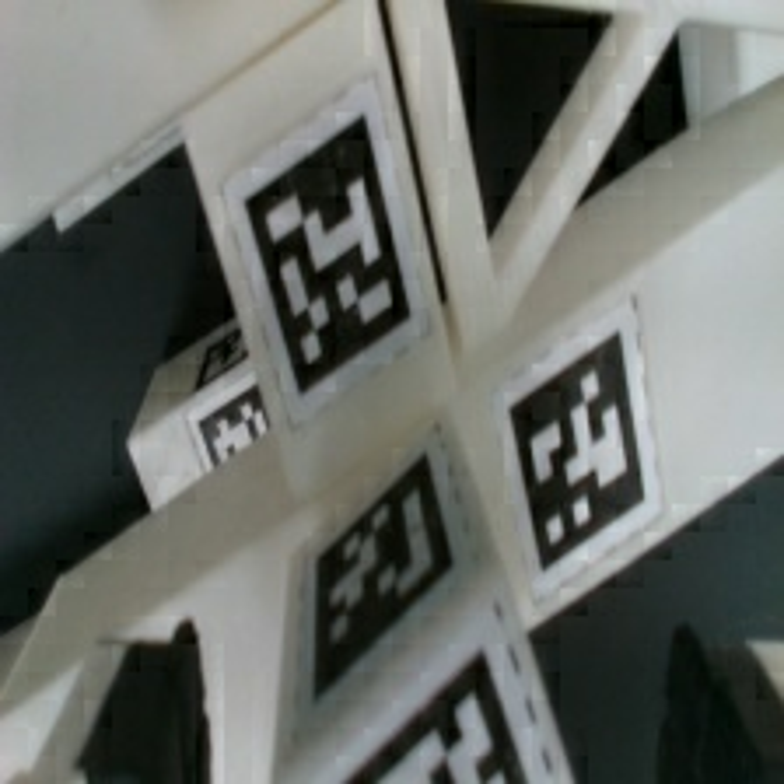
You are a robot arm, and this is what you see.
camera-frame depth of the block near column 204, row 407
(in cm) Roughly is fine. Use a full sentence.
Measured from the camera, the block near column 204, row 407 is 16 cm away.
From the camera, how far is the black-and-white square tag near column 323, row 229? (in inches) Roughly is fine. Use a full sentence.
The estimated depth of the black-and-white square tag near column 323, row 229 from the camera is 3 in.
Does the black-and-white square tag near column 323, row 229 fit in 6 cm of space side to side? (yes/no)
Yes.
